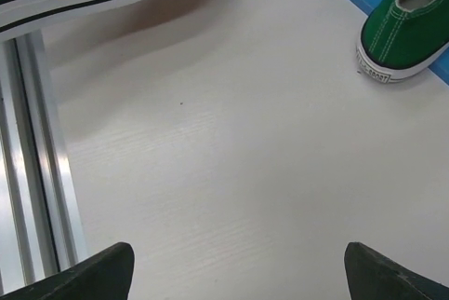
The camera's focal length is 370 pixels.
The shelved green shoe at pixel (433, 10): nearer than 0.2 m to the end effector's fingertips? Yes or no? No.
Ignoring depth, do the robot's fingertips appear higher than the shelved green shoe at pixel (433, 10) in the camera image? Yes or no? No.
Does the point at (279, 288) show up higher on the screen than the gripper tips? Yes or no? No.
